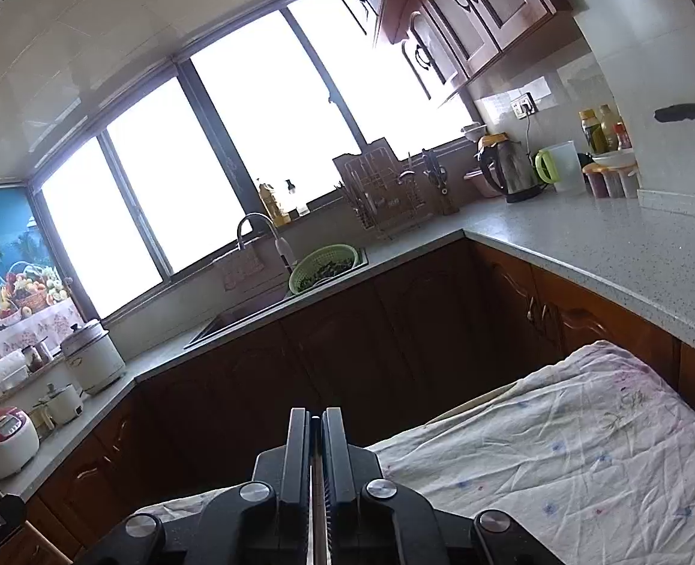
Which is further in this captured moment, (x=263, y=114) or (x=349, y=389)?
(x=263, y=114)

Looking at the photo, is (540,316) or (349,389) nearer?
(540,316)

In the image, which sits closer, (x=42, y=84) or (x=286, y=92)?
(x=42, y=84)

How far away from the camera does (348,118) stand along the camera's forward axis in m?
1.785

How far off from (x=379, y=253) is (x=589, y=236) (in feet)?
2.715

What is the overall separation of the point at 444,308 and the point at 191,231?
144.4 cm

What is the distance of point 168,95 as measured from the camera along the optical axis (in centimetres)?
175.9

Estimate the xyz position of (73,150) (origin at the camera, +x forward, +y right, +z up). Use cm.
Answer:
(175.0, -167.7, 89.7)

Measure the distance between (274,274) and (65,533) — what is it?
4.640ft

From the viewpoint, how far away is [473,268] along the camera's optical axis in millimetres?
1191

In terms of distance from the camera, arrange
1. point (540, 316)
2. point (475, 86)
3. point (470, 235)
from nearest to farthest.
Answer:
1. point (540, 316)
2. point (470, 235)
3. point (475, 86)

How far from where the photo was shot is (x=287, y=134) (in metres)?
1.820

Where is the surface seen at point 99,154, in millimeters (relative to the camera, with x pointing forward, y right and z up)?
(1802, -1484, 843)

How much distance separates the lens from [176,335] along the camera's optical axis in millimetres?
1816

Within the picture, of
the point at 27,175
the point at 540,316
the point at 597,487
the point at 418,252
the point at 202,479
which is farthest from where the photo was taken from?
the point at 27,175

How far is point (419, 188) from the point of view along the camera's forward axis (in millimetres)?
1517

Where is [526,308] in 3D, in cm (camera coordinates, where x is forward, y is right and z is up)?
(86.3, 45.6, -5.5)

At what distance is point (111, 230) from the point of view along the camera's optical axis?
6.265ft

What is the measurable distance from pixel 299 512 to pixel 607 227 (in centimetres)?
79.0

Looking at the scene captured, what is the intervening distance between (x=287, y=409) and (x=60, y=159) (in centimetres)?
211.5

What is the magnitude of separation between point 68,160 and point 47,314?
1.004 meters

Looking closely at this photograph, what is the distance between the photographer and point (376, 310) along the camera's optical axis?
123.6 cm

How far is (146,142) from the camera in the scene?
182.0 cm
